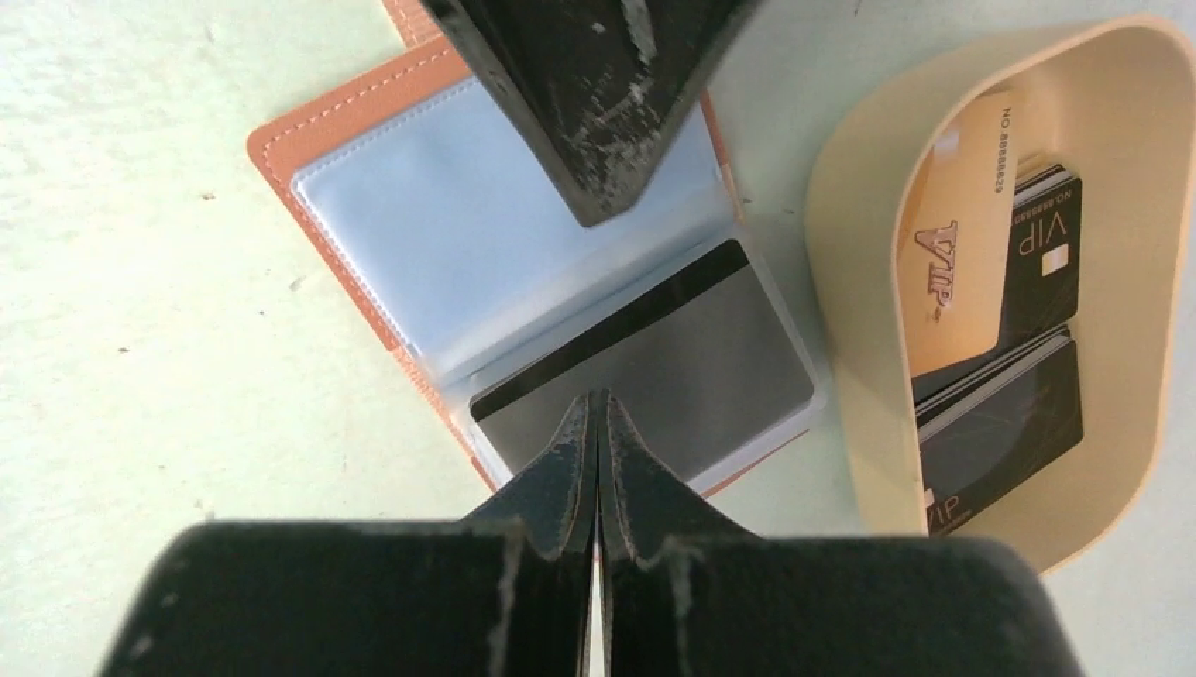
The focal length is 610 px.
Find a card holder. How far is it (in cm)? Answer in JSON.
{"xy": [401, 168], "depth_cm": 13.7}
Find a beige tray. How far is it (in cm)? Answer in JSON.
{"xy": [1102, 74], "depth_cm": 16.8}
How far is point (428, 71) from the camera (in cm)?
13.3
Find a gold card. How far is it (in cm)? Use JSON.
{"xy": [952, 236], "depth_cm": 18.5}
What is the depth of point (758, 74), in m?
0.165
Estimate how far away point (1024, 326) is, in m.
0.211
